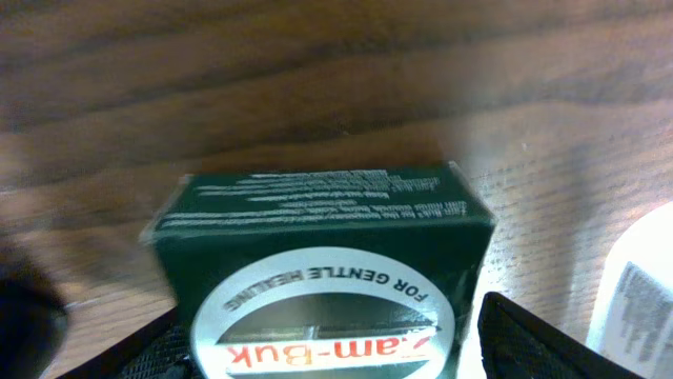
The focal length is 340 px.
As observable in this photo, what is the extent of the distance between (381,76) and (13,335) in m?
0.11

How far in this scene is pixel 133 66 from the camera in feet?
0.23

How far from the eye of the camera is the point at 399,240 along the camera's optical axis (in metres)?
0.06

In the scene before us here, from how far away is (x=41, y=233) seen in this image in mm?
85

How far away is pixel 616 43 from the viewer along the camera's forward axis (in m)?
0.07

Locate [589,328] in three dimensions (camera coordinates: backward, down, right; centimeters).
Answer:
(-11.6, 4.7, 8.5)

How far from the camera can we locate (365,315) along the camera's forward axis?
6.8 centimetres

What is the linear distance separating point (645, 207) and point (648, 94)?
0.111 feet

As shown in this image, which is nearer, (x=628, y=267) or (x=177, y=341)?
(x=177, y=341)

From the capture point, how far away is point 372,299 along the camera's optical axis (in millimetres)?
66

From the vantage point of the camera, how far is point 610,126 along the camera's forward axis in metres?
0.08

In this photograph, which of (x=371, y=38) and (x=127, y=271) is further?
(x=127, y=271)

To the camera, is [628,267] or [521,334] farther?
[628,267]

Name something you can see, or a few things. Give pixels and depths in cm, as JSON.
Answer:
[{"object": "dark green Zam-Buk box", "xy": [320, 267], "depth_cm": 6.2}]

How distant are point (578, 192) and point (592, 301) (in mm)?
45

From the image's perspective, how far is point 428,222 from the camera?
61mm

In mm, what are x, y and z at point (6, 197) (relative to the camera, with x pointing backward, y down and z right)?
(-80, 2, -79)

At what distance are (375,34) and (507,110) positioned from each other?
0.115ft
